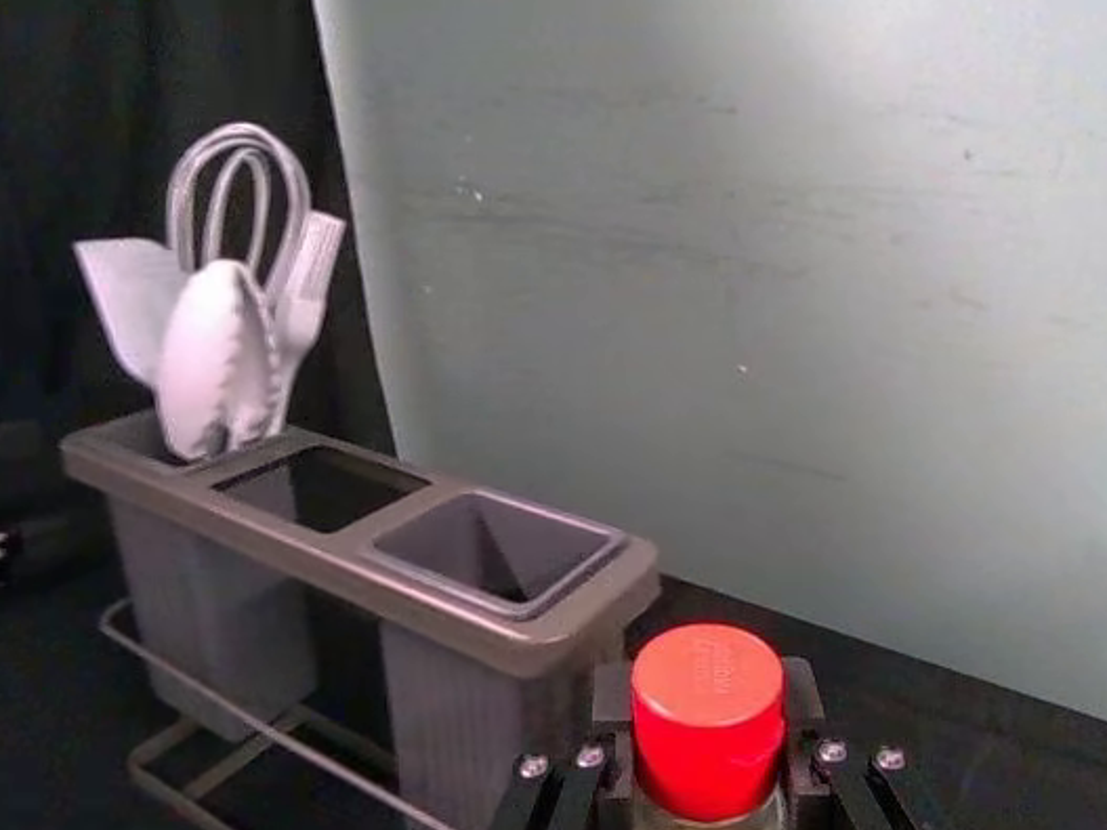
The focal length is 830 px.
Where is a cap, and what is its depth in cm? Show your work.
Position in the image: (706, 715)
Edges: (708, 623), (708, 822)
Size in pixels = 822 − 623 = 199 px
Real size ≈ 3.2 cm
Distance = focal length × real size / size in pixels = 830 × 3.2 / 199 = 13.3 cm
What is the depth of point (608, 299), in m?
0.84
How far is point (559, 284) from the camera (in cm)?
86.4
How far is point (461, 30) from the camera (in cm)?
83.3
